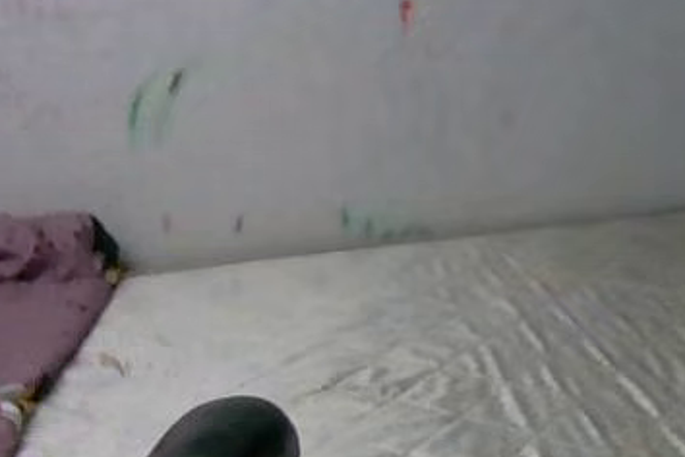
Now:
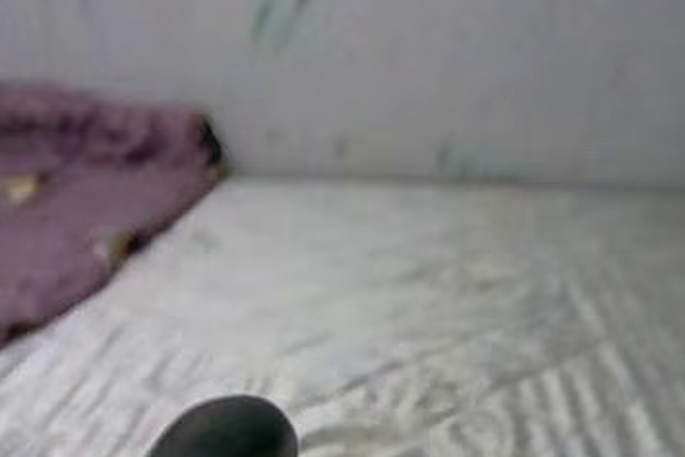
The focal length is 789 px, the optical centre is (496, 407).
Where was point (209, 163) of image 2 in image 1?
[106, 266]
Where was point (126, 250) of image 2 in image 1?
[35, 396]
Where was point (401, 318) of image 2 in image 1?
[326, 445]
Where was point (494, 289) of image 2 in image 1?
[413, 388]
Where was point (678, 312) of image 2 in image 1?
[594, 388]
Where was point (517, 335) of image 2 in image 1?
[443, 448]
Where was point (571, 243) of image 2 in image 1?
[483, 309]
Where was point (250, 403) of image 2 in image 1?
on the gripper
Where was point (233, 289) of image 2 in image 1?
[152, 433]
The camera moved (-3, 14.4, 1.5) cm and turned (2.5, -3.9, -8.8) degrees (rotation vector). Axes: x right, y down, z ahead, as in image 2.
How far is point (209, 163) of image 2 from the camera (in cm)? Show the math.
In image 1: (106, 266)
Lens distortion: small
Without the rotation = (106, 266) rotated by (-2.5, 3.9, 8.8) degrees = (196, 253)
Shift in y = 253 − 163 = 90 px
Pixels from centre = 253 − 407 = -154 px
Depth = (focal length × move down − pixels from centre × move ahead) / shift = (789 × 14.4 − (-154) × 1.5) / 90 = (11361.6 − (-231)) / 90 = 11592.6 / 90 = 128.8 cm
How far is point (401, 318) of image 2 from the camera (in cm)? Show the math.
In image 1: (326, 445)
Lens distortion: small
Without the rotation = (326, 445) rotated by (-2.5, 3.9, 8.8) degrees = (375, 457)
Shift in y = 457 − 318 = 139 px
Pixels from centre = 457 − 407 = 50 px
Depth = (focal length × move down − pixels from centre × move ahead) / shift = (789 × 14.4 − 50 × 1.5) / 139 = (11361.6 − 75) / 139 = 11286.6 / 139 = 81.2 cm
